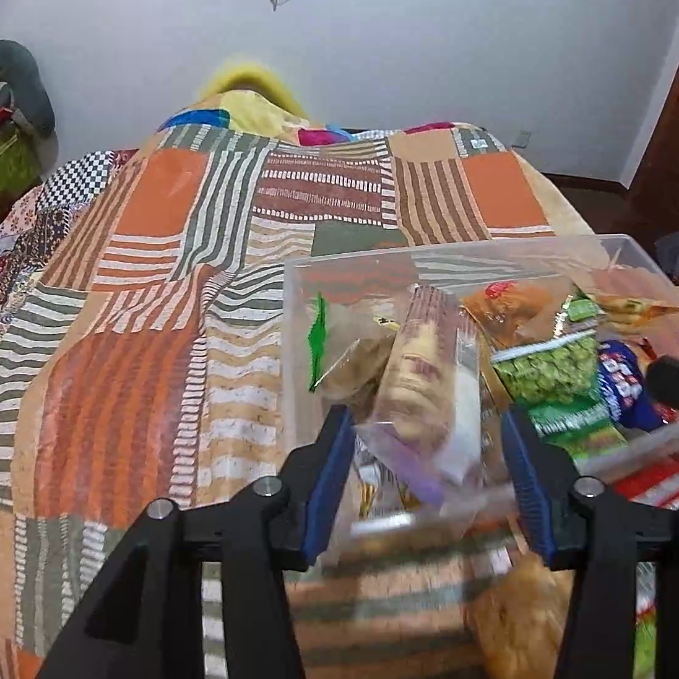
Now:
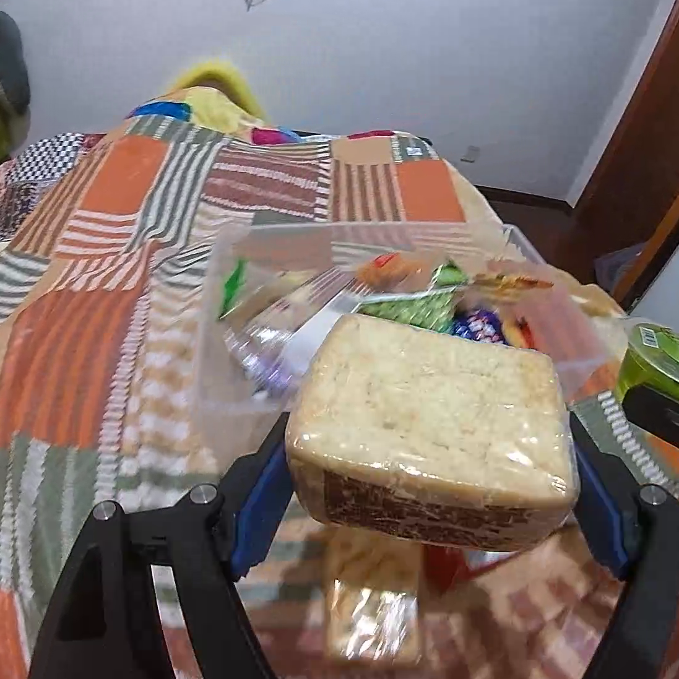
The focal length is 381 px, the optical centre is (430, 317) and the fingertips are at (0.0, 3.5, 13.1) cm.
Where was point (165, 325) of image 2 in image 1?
[231, 378]
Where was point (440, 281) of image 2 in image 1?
[570, 317]
